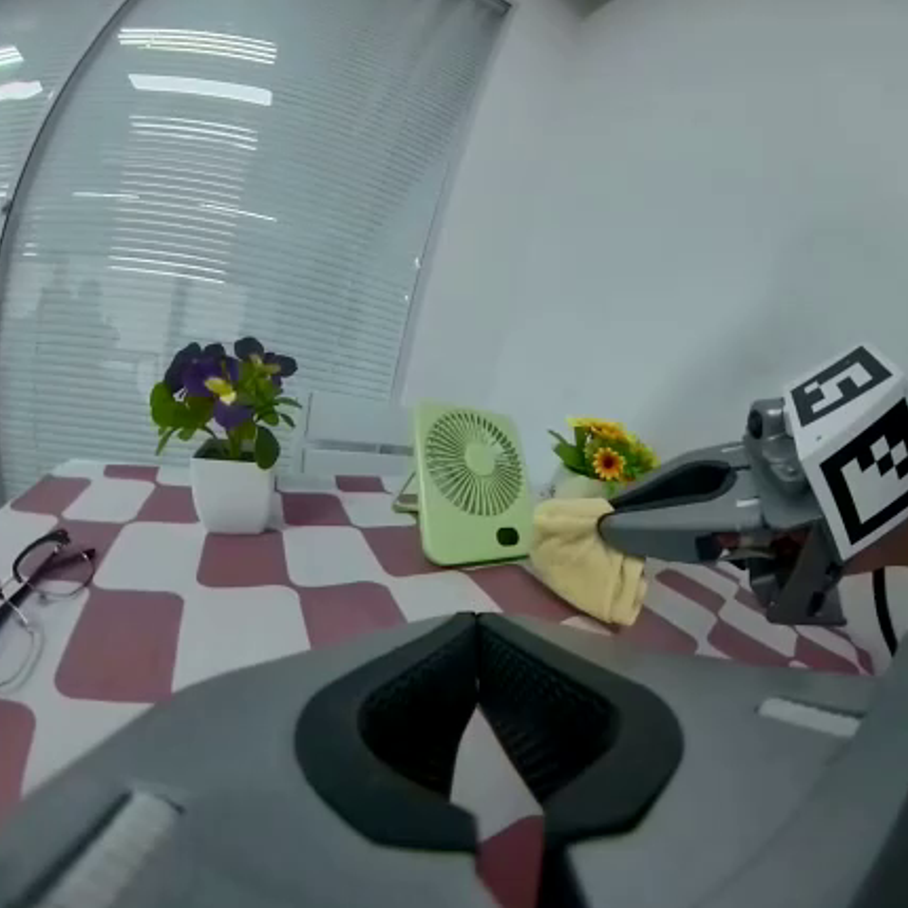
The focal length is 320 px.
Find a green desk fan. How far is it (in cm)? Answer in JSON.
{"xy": [467, 450], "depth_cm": 31.1}
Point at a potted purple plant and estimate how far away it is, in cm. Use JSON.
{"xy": [210, 387], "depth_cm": 18.4}
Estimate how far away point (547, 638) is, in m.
0.09
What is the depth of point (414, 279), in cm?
72.0
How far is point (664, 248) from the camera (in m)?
0.48
